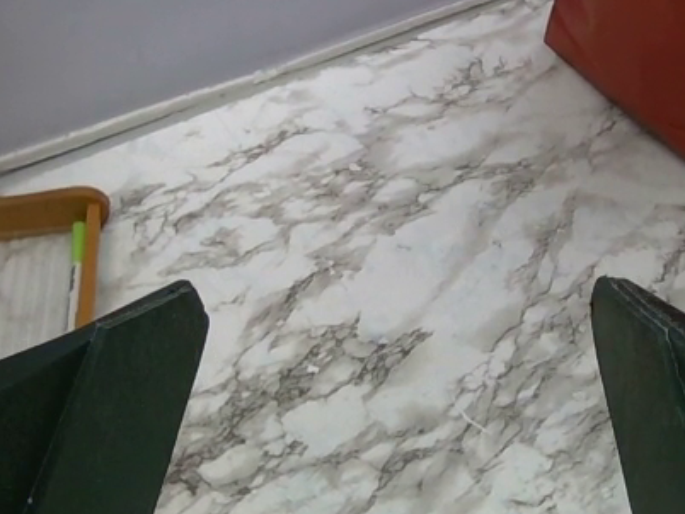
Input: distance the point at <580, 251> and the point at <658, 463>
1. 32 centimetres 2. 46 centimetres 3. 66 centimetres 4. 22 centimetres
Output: 2
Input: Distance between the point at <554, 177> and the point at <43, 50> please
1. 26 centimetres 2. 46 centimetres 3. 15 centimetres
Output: 2
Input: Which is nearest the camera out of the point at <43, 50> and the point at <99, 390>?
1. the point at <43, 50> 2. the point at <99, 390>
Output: 2
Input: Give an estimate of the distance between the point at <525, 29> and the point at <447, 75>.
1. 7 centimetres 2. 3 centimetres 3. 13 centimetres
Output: 3
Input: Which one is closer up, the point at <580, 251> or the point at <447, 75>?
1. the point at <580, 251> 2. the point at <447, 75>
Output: 1
